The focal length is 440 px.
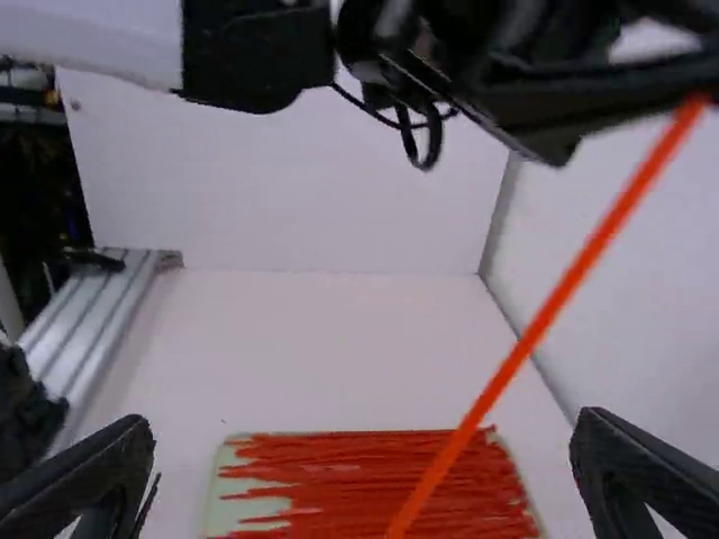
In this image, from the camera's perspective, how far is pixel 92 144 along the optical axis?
28.20 inches

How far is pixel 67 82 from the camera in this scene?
0.664 metres

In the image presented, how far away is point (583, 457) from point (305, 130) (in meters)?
0.729

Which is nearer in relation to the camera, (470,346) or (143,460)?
(143,460)

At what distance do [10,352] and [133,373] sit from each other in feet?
0.821

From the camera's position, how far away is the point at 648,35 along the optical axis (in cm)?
53.6

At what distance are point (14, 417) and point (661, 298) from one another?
0.736 meters

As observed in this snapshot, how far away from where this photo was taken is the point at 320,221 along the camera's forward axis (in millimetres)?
844

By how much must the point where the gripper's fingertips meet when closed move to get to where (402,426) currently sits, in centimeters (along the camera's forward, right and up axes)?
(50.3, 5.6, -17.1)

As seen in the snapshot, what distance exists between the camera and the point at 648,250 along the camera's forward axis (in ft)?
1.756

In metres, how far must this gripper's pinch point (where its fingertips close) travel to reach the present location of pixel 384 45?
0.127

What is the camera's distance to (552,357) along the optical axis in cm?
72.0

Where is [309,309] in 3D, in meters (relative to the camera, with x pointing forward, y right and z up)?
(0.795, -0.093, -0.062)

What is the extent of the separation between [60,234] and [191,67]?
162.4cm

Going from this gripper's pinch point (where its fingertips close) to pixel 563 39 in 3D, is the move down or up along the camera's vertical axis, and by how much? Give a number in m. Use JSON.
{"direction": "up", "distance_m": 0.111}

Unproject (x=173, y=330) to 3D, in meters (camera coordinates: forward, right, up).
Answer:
(0.705, -0.301, -0.090)

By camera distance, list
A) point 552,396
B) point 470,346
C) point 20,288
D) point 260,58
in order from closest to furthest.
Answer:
1. point 260,58
2. point 552,396
3. point 470,346
4. point 20,288

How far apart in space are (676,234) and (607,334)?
16.5cm

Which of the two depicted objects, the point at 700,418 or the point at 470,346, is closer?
the point at 700,418

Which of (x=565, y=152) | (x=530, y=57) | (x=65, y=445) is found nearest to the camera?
(x=530, y=57)

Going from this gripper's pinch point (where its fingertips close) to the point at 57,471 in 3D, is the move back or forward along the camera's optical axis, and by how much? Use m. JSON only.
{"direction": "back", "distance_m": 0.026}

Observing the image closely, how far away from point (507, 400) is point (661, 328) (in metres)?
0.235

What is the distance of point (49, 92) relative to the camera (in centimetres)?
133.3

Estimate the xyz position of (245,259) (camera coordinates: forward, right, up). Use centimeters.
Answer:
(86.8, -22.7, 2.9)

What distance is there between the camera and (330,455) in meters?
0.541

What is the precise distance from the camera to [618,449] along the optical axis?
0.078 metres

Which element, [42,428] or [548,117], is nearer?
[548,117]
